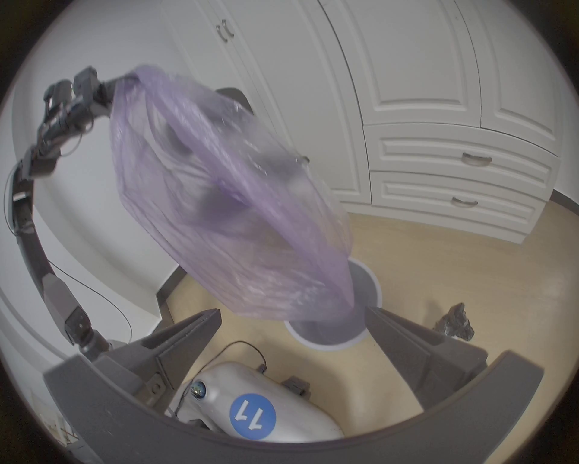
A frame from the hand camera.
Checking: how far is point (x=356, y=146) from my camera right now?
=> Seen from the camera, point (x=356, y=146) lies at a depth of 52.7 cm.
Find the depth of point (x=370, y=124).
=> The depth of point (x=370, y=124) is 43.4 cm.
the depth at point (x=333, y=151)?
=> The distance between the lens and point (x=333, y=151) is 60.2 cm.
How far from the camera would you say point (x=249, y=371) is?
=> The distance between the lens and point (x=249, y=371) is 27.5 cm.
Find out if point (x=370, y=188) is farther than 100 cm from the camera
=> No
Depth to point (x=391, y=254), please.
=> Looking through the camera, point (x=391, y=254) is about 57.0 cm away.
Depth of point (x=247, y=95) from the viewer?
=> Along the camera's viewing axis, point (x=247, y=95) is 57.2 cm out.
